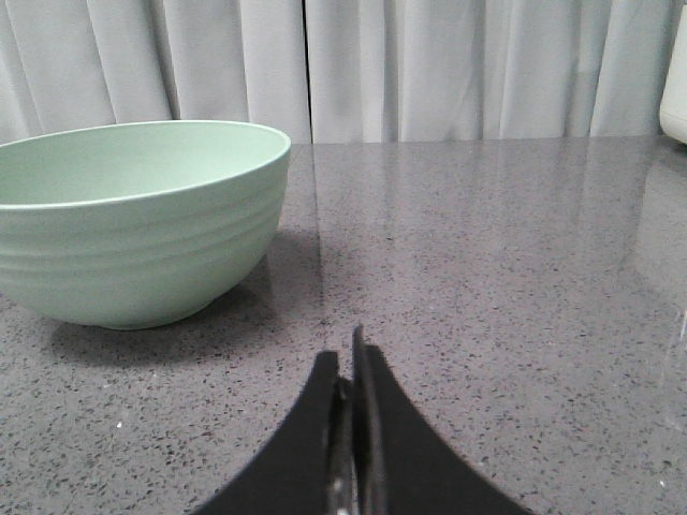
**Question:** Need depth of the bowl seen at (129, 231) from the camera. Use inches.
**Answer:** Looks like 9.3 in.

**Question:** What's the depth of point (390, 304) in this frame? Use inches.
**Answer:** It's roughly 12.8 in from the lens.

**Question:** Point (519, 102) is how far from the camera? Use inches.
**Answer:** 27.2 in from the camera.

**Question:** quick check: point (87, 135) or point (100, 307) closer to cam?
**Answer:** Point (100, 307) is nearer the lens.

